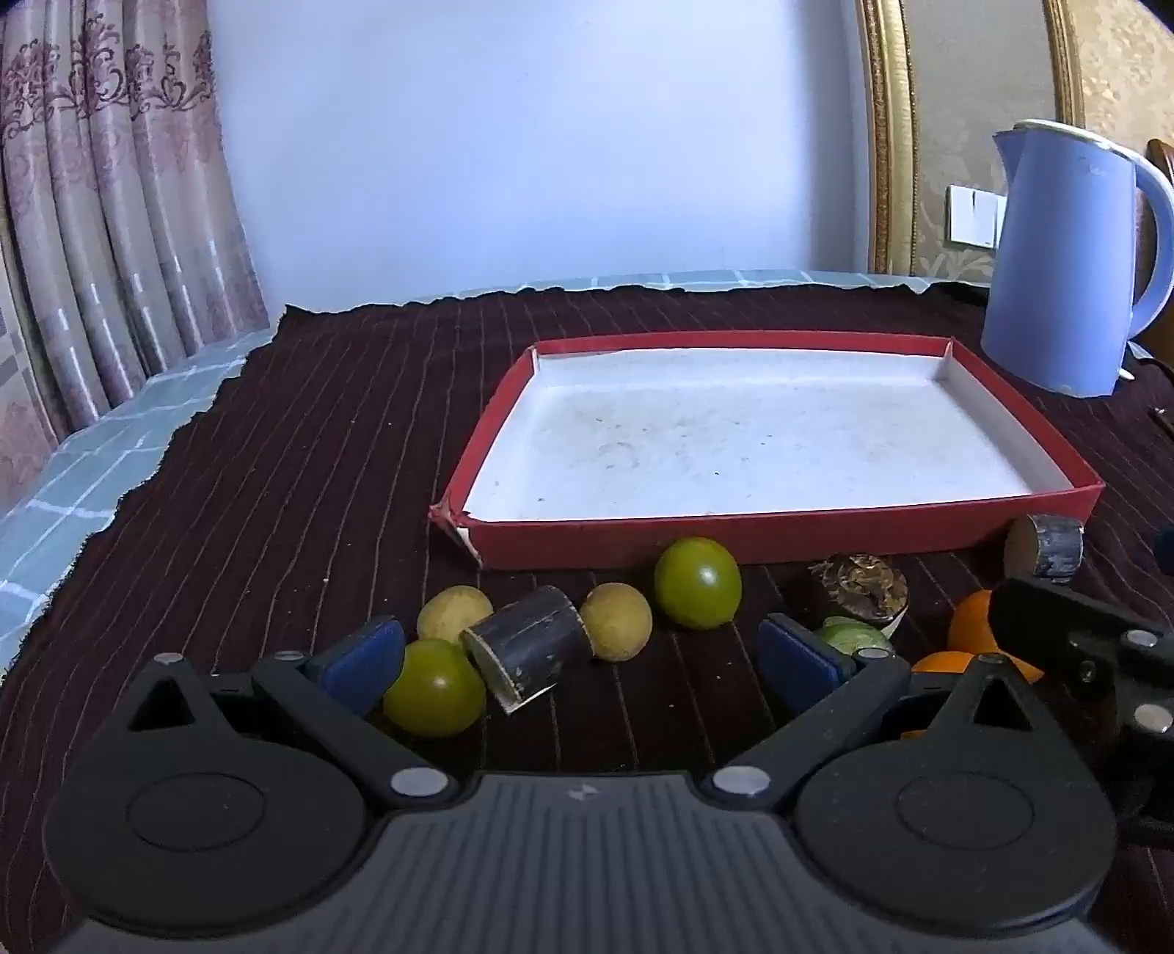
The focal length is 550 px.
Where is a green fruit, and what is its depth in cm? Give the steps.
Location: (698, 577)
Opposite edges: (697, 538), (697, 629)
Apparent span = 629 - 538 = 91 px
Actual span ≈ 3.3 cm
Distance = focal length * actual span / apparent span = 550 * 3.3 / 91 = 19.9 cm
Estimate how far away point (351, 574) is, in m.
0.239
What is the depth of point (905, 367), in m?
0.337
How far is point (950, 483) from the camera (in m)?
0.244
